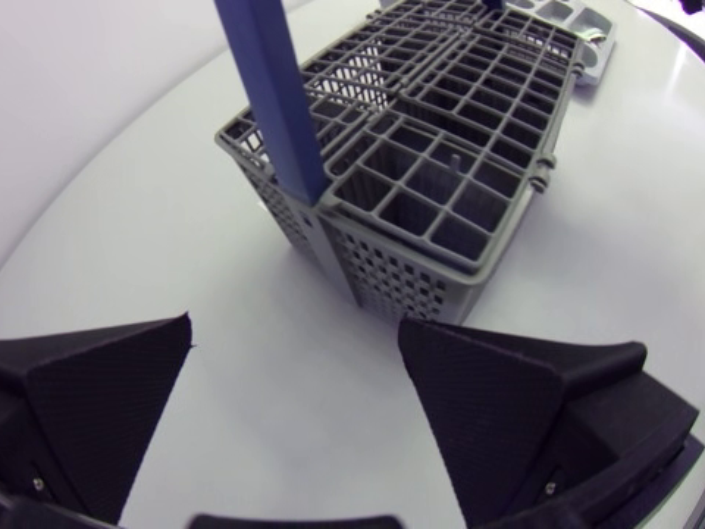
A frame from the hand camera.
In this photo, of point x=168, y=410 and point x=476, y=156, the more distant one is point x=168, y=410.
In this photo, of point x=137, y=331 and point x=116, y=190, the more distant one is point x=116, y=190.
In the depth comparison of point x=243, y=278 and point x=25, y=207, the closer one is point x=243, y=278.
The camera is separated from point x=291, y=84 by 8.1 cm.
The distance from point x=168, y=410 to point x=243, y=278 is 12.3 cm.
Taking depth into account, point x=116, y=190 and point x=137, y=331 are 39.4 cm apart.
